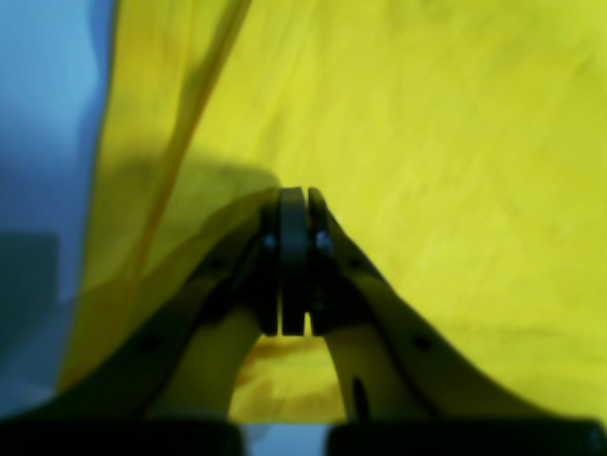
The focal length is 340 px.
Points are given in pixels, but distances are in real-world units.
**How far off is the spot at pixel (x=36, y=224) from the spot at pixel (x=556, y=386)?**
Approximately 241mm.

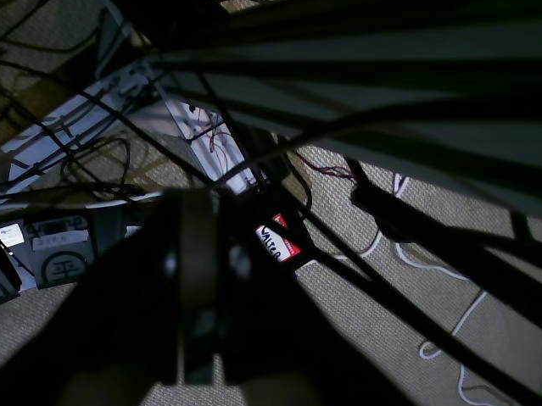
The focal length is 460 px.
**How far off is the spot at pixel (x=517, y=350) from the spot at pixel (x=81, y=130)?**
Approximately 1055mm.

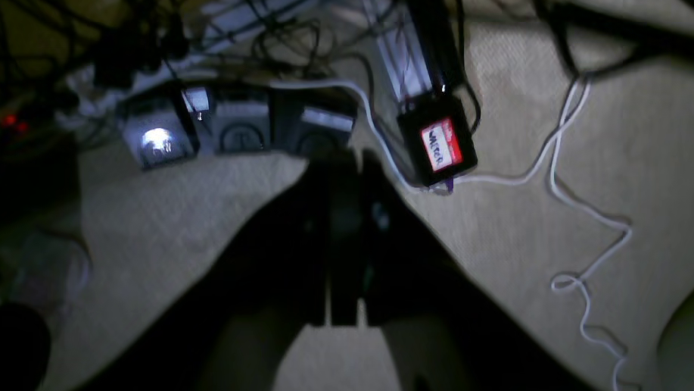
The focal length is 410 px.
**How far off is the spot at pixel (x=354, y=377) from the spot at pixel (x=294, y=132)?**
Approximately 634mm.

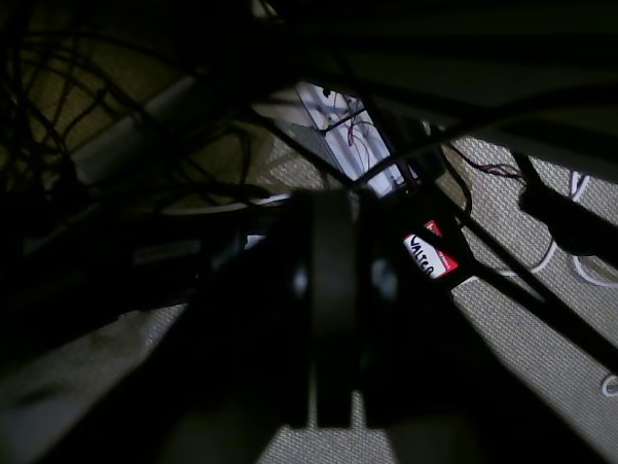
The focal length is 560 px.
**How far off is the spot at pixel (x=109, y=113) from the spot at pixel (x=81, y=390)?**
Approximately 346mm.

